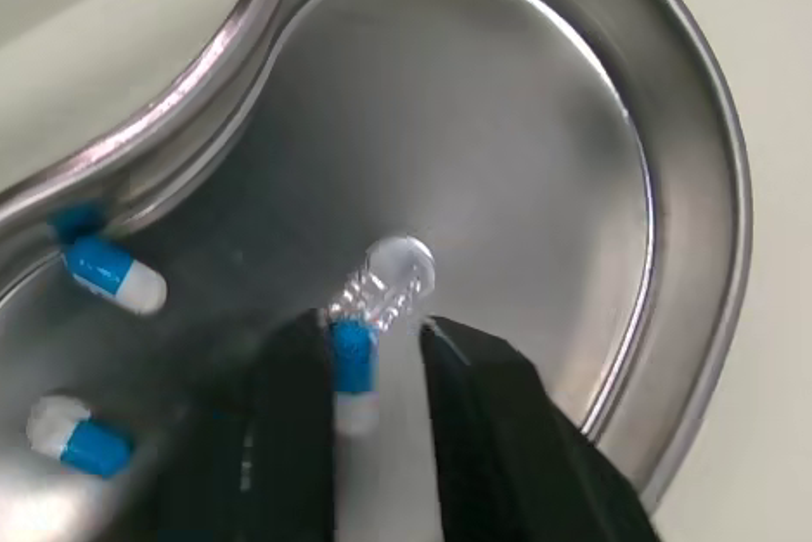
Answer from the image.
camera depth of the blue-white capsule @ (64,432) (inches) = 4.6
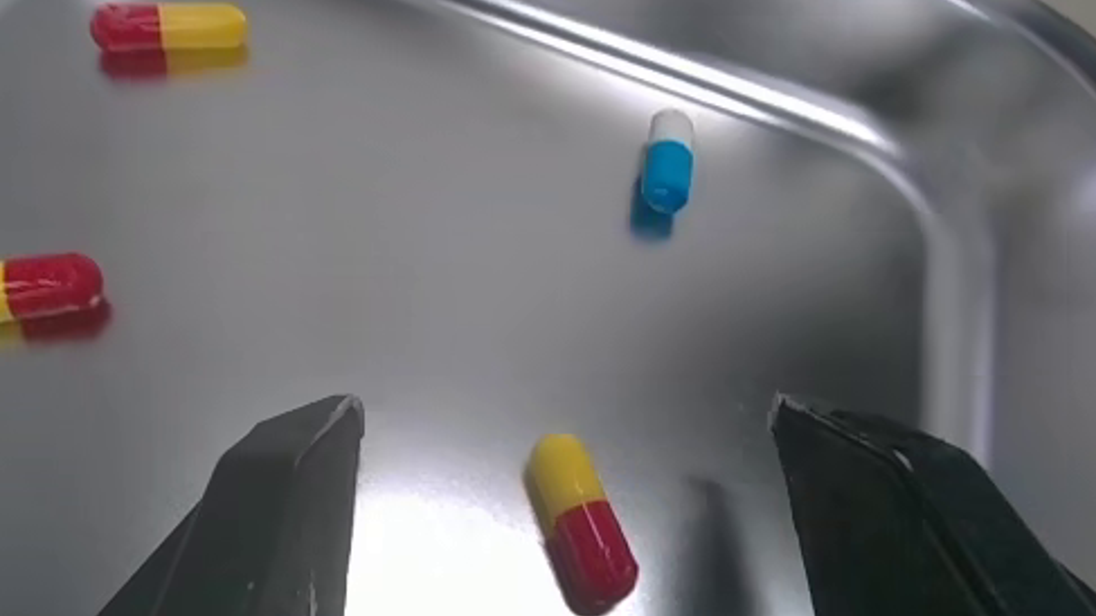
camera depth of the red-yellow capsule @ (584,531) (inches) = 4.0
